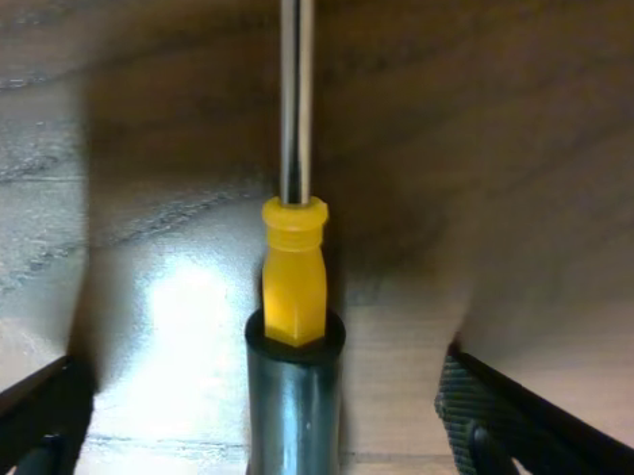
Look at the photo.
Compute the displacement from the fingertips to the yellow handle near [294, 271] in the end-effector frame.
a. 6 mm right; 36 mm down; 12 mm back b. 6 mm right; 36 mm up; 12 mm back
b. 6 mm right; 36 mm up; 12 mm back
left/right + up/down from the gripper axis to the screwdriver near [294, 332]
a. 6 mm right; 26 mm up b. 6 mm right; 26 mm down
a. 6 mm right; 26 mm up
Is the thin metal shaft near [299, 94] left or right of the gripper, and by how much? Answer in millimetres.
6 mm right
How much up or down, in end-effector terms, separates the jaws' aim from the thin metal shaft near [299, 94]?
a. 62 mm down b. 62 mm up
b. 62 mm up
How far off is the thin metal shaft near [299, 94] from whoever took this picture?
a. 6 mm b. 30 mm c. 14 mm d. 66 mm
d. 66 mm
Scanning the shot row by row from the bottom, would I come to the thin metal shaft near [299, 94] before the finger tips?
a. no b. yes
a. no
